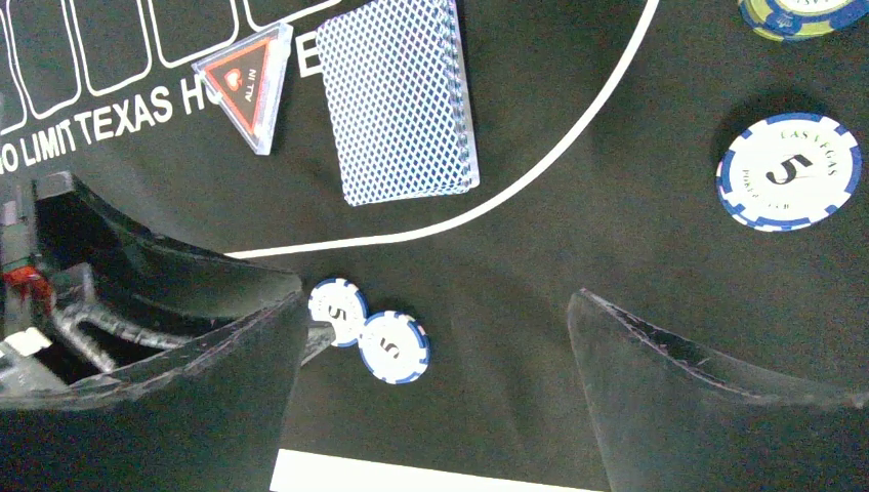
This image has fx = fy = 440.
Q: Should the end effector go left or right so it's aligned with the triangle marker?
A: left
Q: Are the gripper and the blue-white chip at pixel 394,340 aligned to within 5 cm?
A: No
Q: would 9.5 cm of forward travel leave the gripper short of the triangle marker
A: Yes
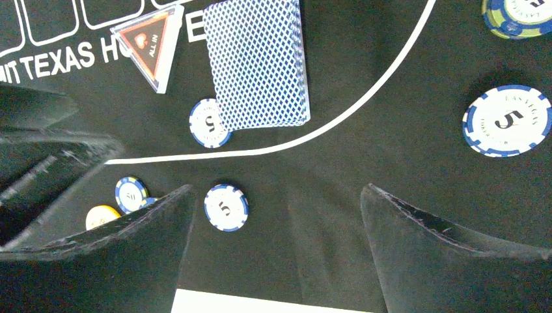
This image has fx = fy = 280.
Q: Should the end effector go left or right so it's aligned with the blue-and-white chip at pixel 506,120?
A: right
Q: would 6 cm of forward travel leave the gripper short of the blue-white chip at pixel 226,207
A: No
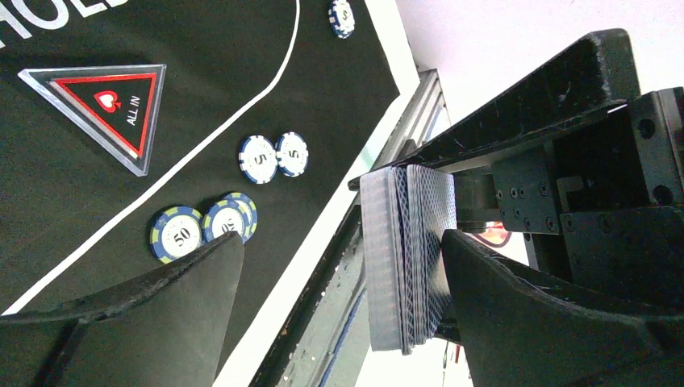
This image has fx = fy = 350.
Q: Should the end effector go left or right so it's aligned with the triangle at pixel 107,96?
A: left
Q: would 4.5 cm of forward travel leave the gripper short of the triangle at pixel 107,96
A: Yes
